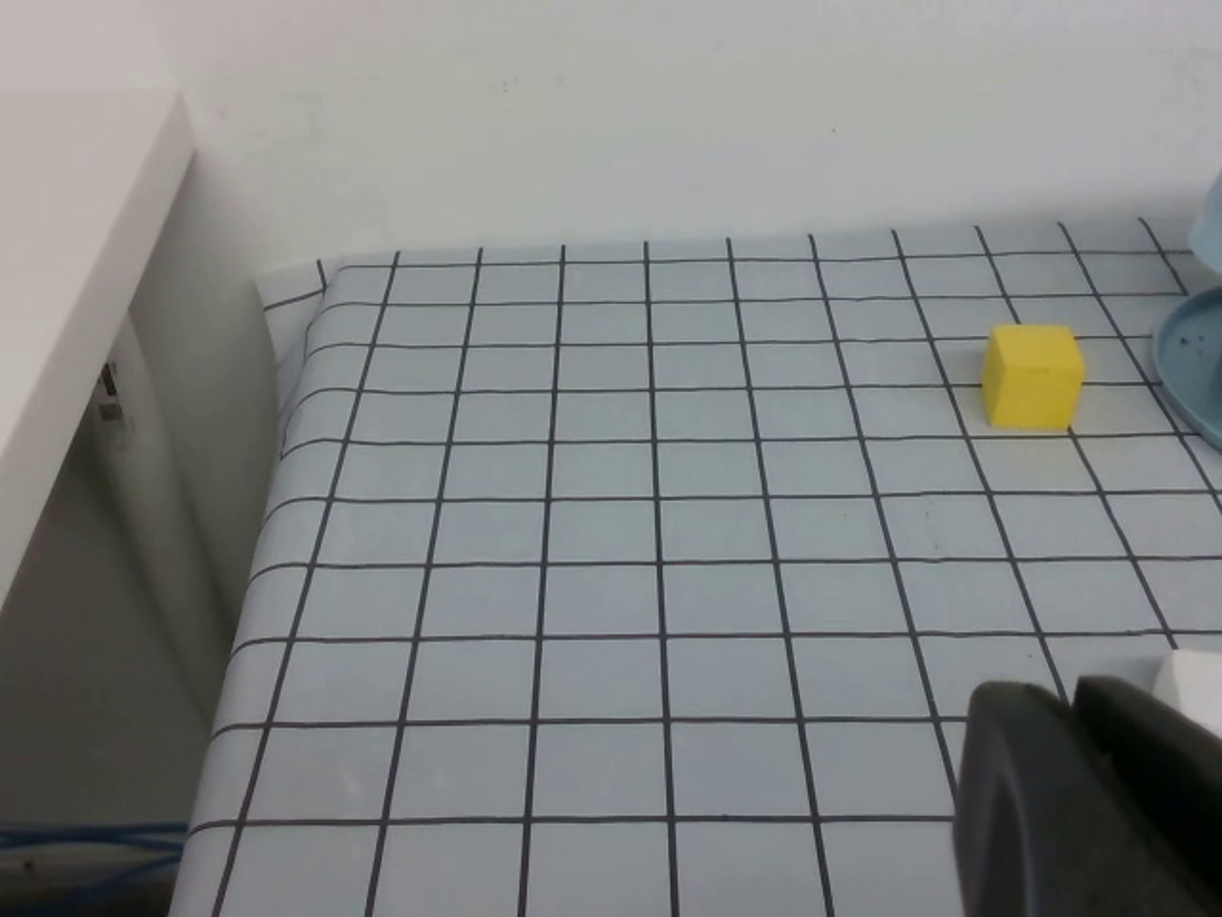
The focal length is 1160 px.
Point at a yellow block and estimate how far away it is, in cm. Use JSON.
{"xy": [1033, 362], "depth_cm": 58.5}
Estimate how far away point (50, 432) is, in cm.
46.9
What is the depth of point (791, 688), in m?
0.47
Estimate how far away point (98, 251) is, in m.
0.55
